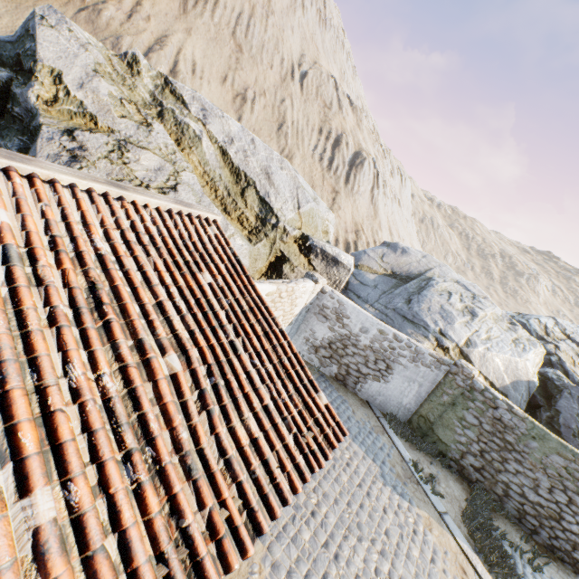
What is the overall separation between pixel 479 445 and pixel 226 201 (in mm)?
12282

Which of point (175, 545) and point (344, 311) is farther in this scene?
point (344, 311)

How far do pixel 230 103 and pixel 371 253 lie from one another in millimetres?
25476

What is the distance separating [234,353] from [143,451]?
4.82 feet

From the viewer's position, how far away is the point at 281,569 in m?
5.02

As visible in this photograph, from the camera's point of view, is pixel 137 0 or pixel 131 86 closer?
pixel 131 86

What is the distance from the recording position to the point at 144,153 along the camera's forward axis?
364 inches

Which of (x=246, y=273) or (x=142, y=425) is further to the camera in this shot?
(x=246, y=273)

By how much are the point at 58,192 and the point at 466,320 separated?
13.7 metres

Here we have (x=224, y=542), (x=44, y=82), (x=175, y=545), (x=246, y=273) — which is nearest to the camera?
(x=175, y=545)

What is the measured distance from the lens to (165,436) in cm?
241

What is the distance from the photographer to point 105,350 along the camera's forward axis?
253cm

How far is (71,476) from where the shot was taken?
1.83 m

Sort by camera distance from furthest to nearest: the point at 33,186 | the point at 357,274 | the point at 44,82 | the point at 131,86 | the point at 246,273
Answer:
the point at 357,274, the point at 131,86, the point at 44,82, the point at 246,273, the point at 33,186

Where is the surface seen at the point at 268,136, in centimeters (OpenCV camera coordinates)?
(-234, -1688, 3186)

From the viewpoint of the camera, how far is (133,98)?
10.7 m

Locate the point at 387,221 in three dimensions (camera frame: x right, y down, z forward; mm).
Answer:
(13022, -9061, 38406)

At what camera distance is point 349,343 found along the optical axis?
1100 centimetres

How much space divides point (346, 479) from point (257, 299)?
5791mm

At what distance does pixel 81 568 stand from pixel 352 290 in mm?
12226

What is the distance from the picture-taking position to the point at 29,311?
7.38ft

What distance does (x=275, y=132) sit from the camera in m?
32.8

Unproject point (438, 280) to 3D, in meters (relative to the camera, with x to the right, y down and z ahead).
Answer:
(7.38, -0.43, 14.36)
